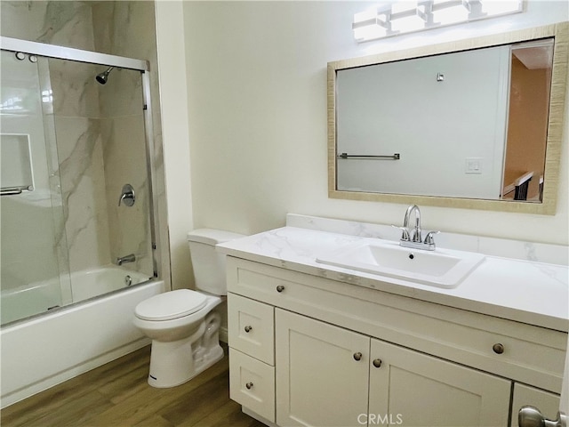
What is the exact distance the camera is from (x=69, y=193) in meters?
2.96

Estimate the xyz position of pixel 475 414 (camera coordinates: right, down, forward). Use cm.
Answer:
(58, 61, 122)

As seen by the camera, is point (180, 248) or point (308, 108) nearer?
point (308, 108)

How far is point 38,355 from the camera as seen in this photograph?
213 cm

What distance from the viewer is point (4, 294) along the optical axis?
252cm

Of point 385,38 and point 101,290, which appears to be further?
point 101,290

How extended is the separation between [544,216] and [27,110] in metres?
3.06

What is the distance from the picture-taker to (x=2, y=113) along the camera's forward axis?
2568 millimetres

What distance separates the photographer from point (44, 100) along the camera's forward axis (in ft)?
9.15

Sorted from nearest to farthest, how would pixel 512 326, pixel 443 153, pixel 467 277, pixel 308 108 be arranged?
1. pixel 512 326
2. pixel 467 277
3. pixel 443 153
4. pixel 308 108

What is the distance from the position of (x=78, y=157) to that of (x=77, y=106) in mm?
379

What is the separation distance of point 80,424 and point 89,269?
4.29 feet

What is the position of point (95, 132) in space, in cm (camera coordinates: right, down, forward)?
(-147, -63, 309)

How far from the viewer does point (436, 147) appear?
172 centimetres

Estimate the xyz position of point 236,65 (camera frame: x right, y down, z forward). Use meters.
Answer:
(-0.28, -0.89, 2.38)

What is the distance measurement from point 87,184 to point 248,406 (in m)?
2.13

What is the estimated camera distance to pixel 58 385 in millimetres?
2232

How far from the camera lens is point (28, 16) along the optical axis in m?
2.77

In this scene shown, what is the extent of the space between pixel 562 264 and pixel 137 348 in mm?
2420

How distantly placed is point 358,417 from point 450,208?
3.04 ft

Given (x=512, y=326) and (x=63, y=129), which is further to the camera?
(x=63, y=129)

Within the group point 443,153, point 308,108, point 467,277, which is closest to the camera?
point 467,277

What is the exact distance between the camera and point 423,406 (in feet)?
4.33
